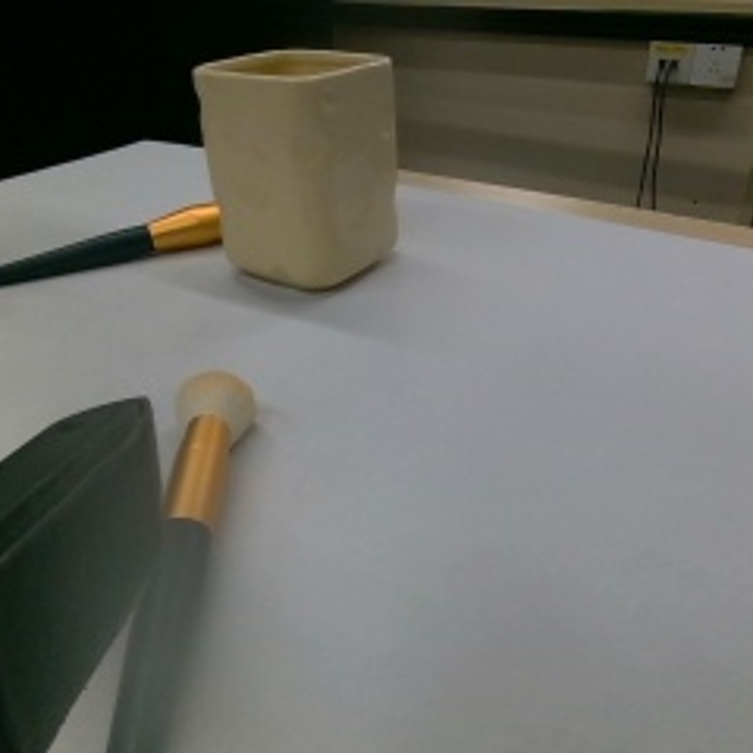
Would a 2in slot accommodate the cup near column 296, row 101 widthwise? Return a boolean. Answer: false
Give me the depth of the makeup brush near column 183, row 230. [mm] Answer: roughly 412mm
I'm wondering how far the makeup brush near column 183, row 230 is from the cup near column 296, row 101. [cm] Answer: roughly 14.0cm
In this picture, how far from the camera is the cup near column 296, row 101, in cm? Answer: roughly 30.9cm
